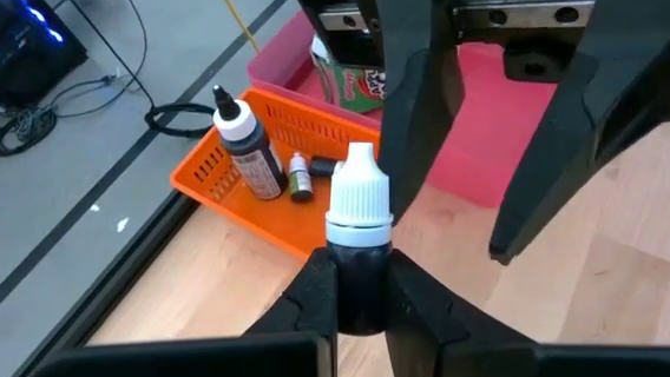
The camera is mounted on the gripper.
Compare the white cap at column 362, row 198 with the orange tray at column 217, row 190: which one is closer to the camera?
The white cap.
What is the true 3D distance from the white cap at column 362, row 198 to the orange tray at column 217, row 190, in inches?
About 10.6 in.
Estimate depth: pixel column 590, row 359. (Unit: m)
About 0.036 m.
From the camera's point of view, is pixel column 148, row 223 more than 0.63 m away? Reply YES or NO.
NO.
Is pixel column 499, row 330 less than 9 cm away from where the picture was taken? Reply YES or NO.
YES.
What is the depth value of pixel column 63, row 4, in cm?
About 228.8 cm.
